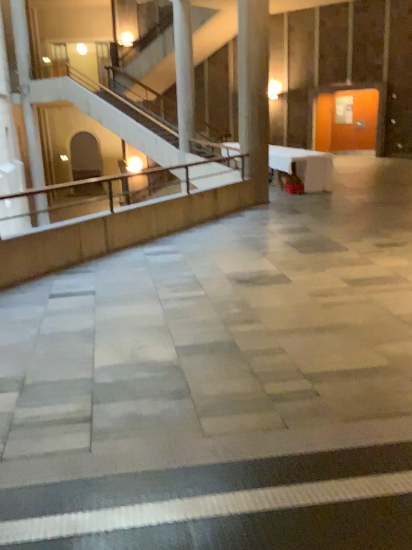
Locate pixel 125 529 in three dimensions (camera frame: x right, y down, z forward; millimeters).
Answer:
(-324, 1025, 2359)

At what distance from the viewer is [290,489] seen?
2583 millimetres

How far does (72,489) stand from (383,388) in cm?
193

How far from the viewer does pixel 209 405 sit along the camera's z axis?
3438mm

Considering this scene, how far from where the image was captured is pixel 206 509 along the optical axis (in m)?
2.47

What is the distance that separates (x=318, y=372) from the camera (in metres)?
3.84

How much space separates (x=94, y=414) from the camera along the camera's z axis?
338 cm

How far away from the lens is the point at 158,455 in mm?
2913

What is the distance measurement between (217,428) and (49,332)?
2.01m

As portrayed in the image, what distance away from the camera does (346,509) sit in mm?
2437

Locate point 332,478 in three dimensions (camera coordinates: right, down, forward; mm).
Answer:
(567, 911, 2658)

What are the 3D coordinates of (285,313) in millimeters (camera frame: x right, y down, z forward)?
(647, 314, 4892)

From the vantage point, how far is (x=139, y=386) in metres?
3.72

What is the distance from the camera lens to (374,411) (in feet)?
10.9
